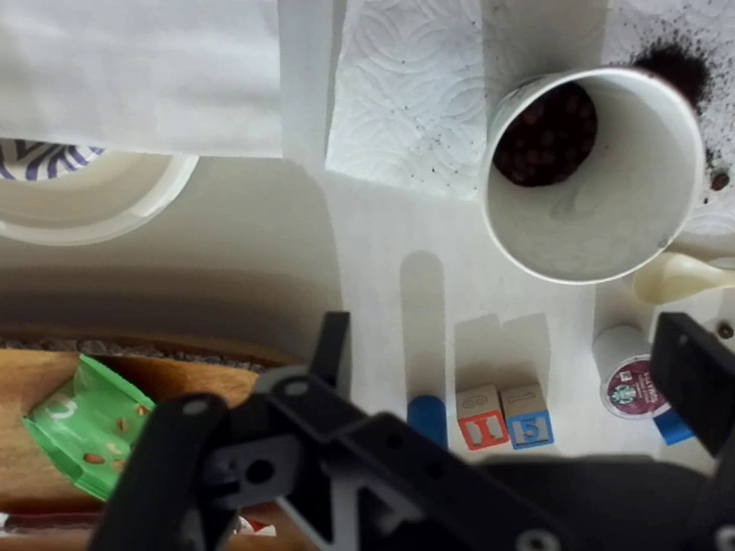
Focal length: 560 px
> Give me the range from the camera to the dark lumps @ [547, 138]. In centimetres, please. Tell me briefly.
Seen from the camera, the dark lumps @ [547, 138] lies at a depth of 30.7 cm.
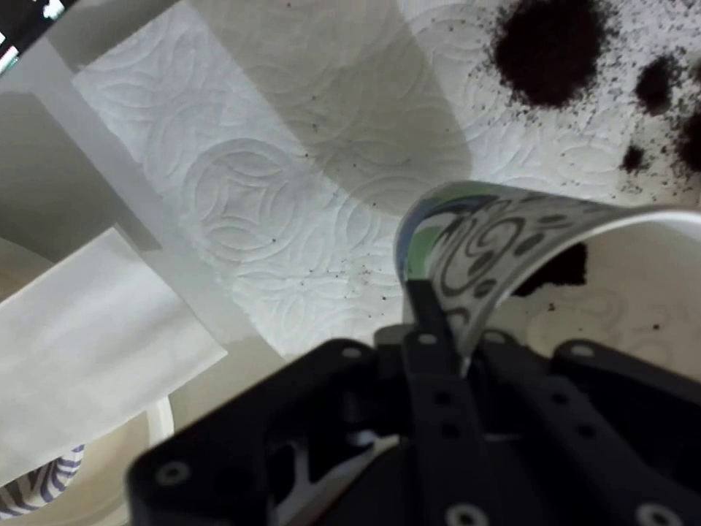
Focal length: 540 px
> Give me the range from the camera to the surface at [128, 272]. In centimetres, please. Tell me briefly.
Seen from the camera, the surface at [128, 272] lies at a depth of 23.7 cm.
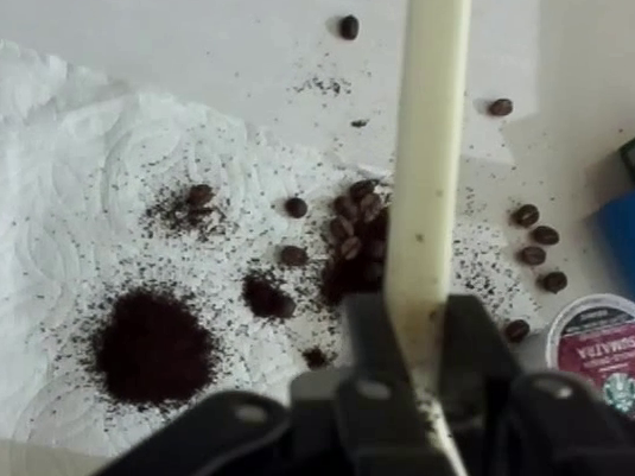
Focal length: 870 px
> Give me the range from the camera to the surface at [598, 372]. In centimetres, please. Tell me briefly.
Seen from the camera, the surface at [598, 372] lies at a depth of 31.5 cm.
